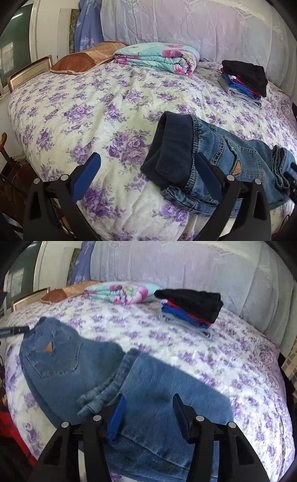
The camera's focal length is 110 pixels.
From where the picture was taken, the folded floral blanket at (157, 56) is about 485 millimeters away.
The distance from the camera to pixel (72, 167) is 127 millimeters.
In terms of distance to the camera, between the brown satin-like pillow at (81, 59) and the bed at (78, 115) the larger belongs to the brown satin-like pillow.
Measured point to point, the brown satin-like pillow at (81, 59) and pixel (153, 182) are 623 millimeters apart.
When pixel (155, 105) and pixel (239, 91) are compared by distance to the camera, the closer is pixel (155, 105).
